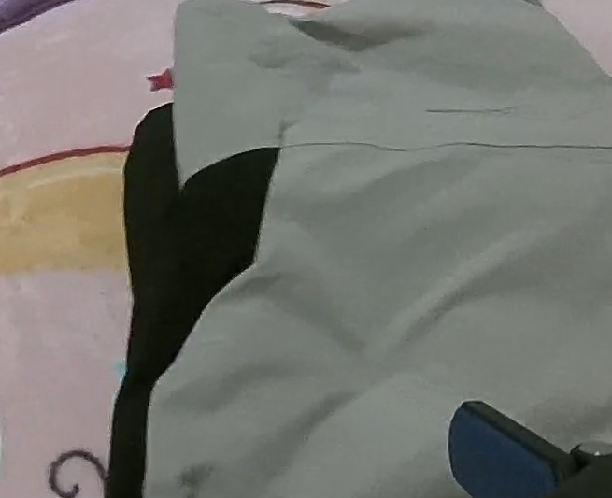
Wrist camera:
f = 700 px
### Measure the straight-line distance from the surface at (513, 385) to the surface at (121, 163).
0.249 metres

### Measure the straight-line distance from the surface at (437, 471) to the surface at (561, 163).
0.165 metres

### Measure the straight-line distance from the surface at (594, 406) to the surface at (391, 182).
0.125 metres

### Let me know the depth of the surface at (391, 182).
0.297 metres

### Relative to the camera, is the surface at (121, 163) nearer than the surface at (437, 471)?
no

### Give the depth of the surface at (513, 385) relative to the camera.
0.245 metres

